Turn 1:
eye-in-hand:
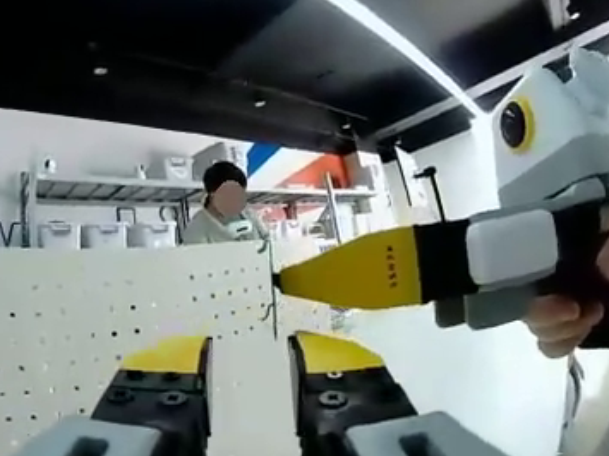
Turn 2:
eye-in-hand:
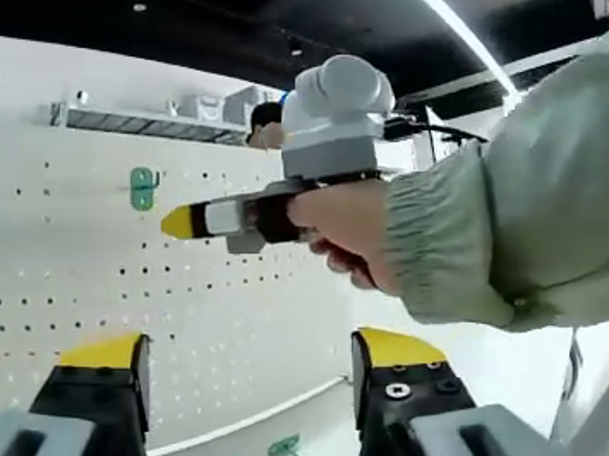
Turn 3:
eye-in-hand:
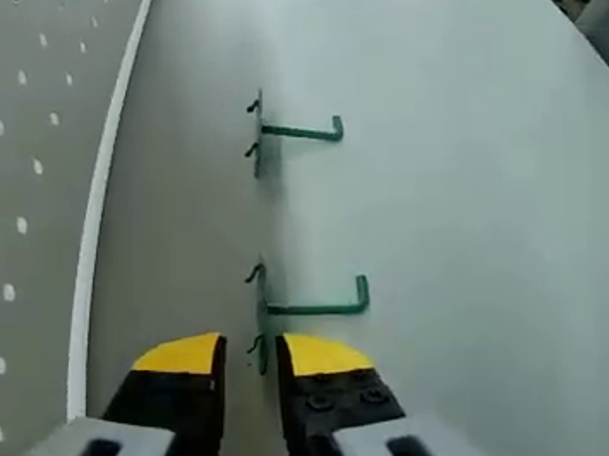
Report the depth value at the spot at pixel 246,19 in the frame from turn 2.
2.75 metres

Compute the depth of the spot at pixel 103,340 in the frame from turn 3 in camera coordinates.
0.13 metres

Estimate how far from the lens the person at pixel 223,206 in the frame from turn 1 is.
1.79 metres

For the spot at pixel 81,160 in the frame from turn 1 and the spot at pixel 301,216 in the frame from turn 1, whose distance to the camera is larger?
the spot at pixel 301,216 in the frame from turn 1

